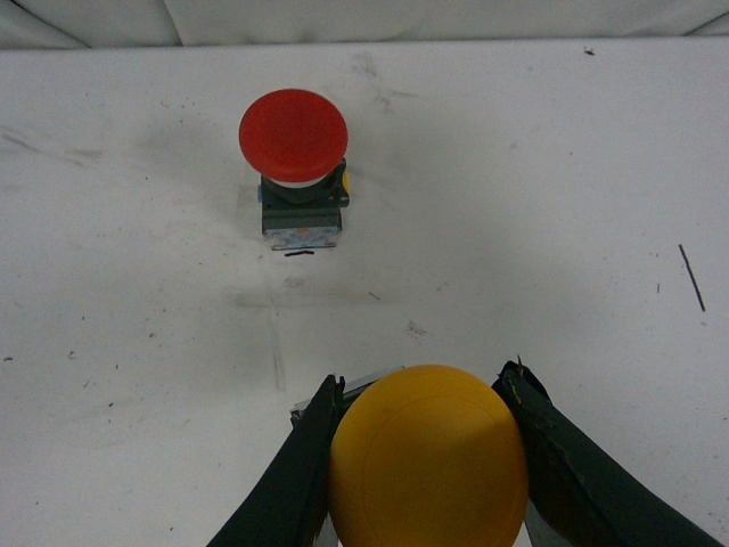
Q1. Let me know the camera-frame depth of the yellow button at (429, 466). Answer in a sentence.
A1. The distance between the lens and the yellow button at (429, 466) is 2.9 in.

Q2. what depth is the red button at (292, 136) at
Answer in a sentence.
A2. The distance from the camera to the red button at (292, 136) is 6.3 in.

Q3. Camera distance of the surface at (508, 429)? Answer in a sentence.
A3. The distance between the lens and the surface at (508, 429) is 3.1 in.

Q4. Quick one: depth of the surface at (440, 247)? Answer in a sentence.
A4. The surface at (440, 247) sits 9.2 in from the camera.

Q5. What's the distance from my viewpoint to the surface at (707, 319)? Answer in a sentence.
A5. The estimated depth of the surface at (707, 319) from the camera is 9.2 in.

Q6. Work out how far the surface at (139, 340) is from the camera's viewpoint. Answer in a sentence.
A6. From the viewpoint of this photo, the surface at (139, 340) is 8.1 in away.

